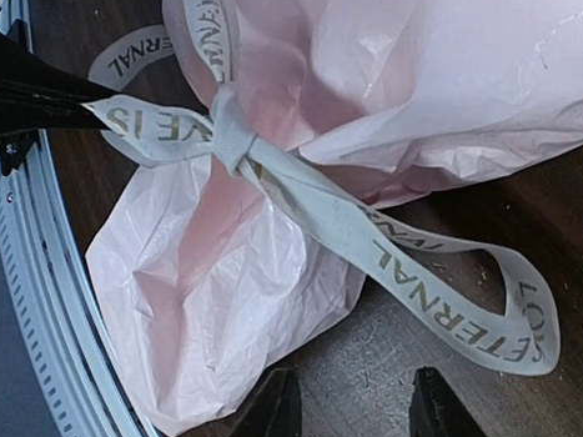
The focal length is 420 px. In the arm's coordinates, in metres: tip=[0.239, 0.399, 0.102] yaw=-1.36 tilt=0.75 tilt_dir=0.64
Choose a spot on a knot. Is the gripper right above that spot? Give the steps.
Knot: at (232, 141)
Spot straight below the gripper: (428, 333)
Gap right in the image ~ -0.043 m
Gap up in the image ~ 0.070 m
Image right, in the arm's axes = (cos(yaw), sin(yaw)) = (cos(-1.36), sin(-1.36)) = (0.209, -0.978)
Image up, in the arm's axes = (-sin(yaw), cos(yaw)) = (0.978, 0.209)
Move = gap right * image right + gap up * image up = -0.043 * (0.209, -0.978) + 0.070 * (0.978, 0.209) = (0.059, 0.057) m
New position = tip + move = (0.239, 0.399) + (0.059, 0.057) = (0.298, 0.456) m
Distance to move = sqrt(0.059**2 + 0.057**2) = 0.082 m
Lined up (within 0.02 m)? 0.082 >= 0.02, so no
